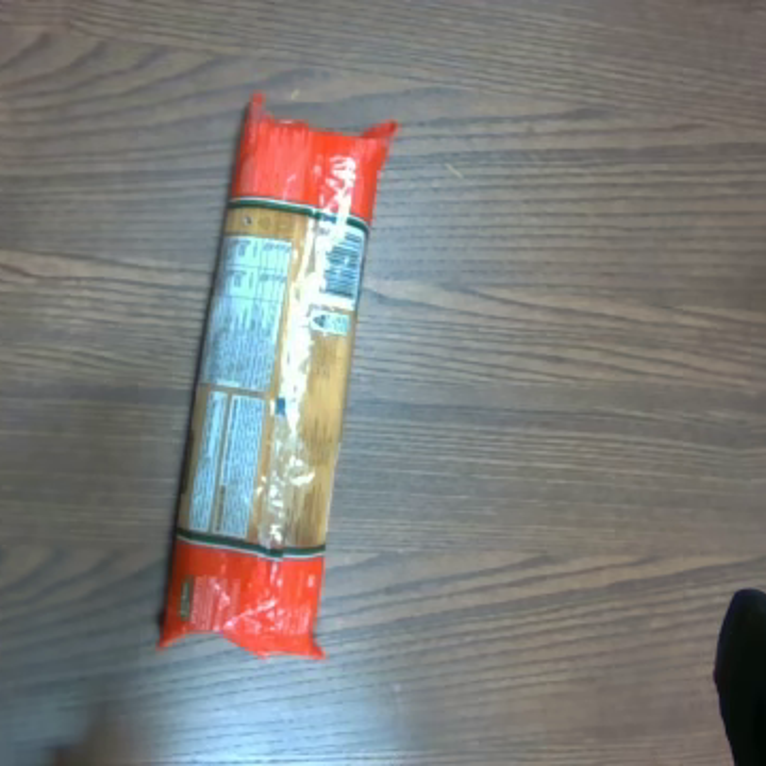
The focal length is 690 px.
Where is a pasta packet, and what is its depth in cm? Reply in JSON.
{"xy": [245, 584], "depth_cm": 36.0}
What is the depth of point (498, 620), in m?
0.427
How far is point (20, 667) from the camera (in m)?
0.377
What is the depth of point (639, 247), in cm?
44.0
